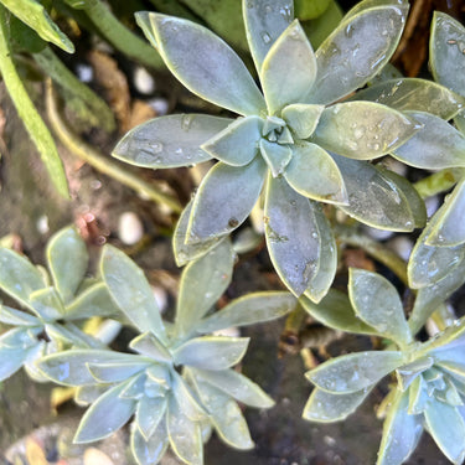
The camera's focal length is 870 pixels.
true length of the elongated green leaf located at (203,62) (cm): 3.9
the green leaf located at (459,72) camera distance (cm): 23.6
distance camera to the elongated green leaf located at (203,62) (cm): 21.6
